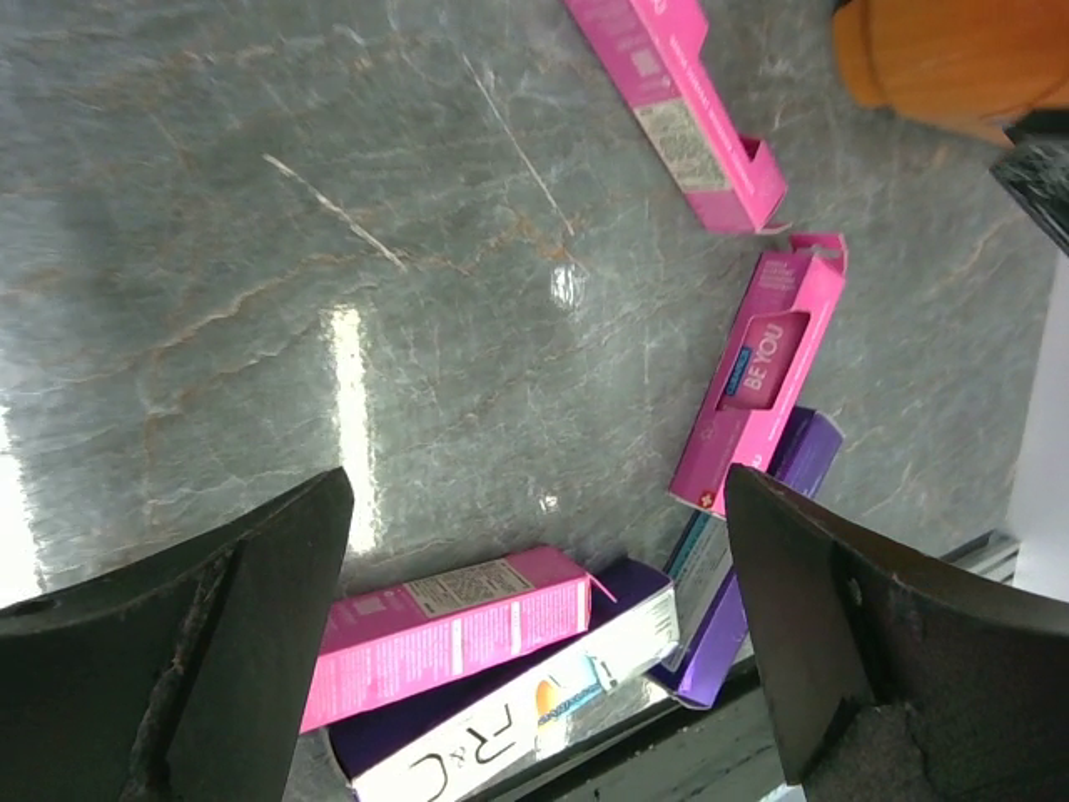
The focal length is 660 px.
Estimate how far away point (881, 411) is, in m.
0.523
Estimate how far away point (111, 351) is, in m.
0.225
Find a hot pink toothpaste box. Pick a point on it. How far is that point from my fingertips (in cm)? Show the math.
Where the fingertips would meet: at (536, 485), depth ≈ 14.9 cm
Hot pink toothpaste box: at (398, 642), depth ≈ 27.1 cm
Ahead = object depth − fingertip depth = 27.1 − 14.9 = 12.2 cm
Right of the fingertips ≈ -5.9 cm
Down from the fingertips ≈ 8.1 cm
Distance = √(ahead² + right² + down²) = √(12.2² + (-5.9)² + 8.1²) = 15.8 cm
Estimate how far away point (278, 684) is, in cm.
10.9
